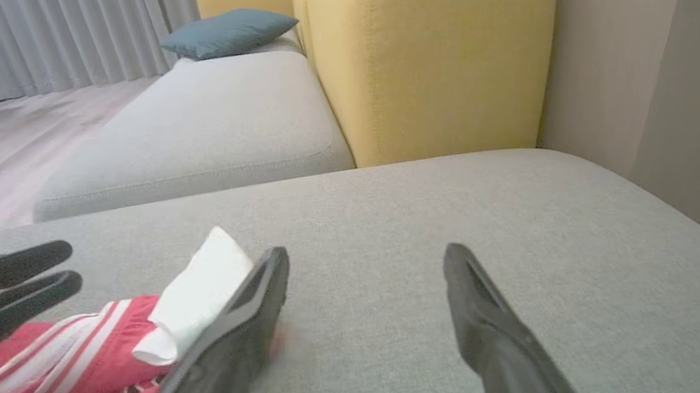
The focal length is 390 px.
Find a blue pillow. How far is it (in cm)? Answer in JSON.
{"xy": [229, 34], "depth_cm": 157.4}
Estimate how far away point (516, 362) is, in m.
0.074
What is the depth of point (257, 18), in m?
1.666
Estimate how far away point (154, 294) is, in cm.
31.3
